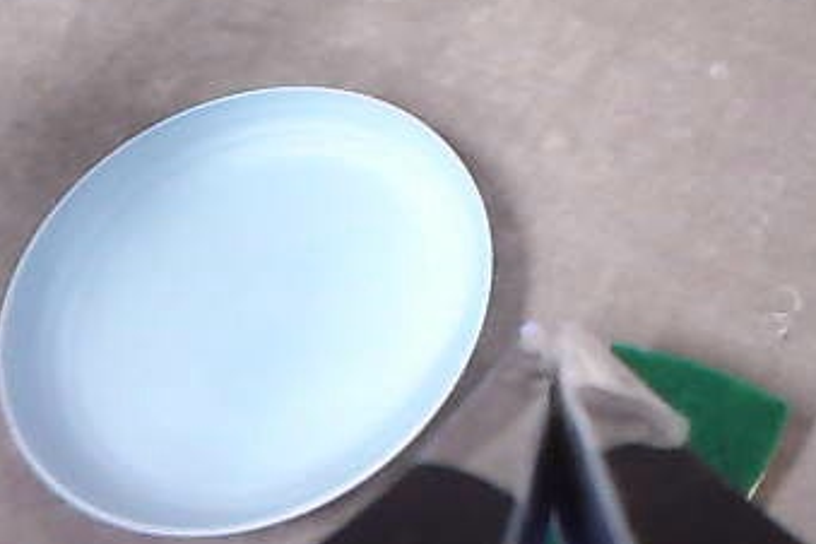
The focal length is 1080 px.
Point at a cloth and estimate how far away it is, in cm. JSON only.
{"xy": [706, 427], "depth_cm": 37.5}
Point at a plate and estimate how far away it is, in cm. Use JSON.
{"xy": [251, 304], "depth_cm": 45.3}
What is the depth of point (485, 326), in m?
0.443
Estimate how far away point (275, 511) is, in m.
0.391
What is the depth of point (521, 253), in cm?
46.1
